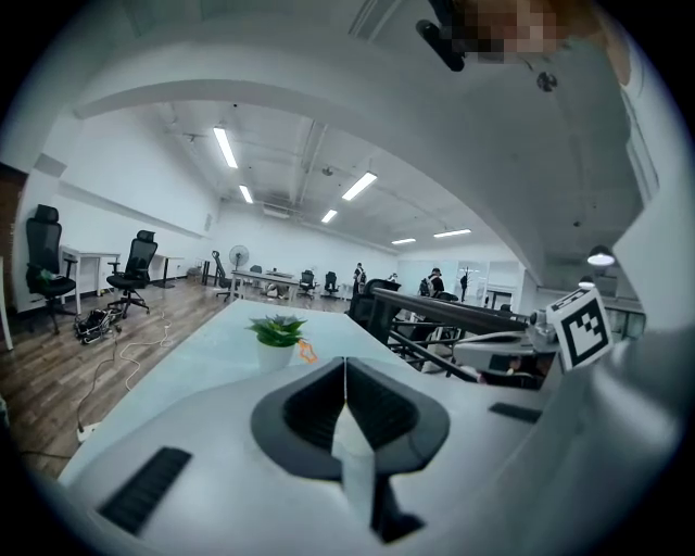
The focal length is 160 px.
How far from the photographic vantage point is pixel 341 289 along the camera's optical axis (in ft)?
19.809

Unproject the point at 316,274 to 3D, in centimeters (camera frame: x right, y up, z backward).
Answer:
(-108.7, 13.1, -592.4)

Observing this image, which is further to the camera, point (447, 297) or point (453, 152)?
point (447, 297)

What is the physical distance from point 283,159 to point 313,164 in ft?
2.302

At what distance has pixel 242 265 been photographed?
510.9 cm

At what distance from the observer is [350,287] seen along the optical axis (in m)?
5.997

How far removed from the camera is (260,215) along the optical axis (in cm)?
522.3

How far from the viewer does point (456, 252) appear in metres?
4.835

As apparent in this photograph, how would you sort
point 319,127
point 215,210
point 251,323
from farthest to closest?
point 215,210 > point 319,127 > point 251,323

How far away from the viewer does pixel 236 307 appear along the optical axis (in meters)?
0.796

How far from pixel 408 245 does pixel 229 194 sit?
653.1 centimetres

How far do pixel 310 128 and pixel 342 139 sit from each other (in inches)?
26.01

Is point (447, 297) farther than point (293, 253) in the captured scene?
No

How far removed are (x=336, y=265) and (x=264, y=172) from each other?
390.9 cm

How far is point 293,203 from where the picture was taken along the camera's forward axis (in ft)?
18.050

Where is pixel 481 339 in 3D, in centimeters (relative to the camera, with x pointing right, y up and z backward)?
(18.8, -8.6, -18.1)

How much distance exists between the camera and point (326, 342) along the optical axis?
0.671 meters
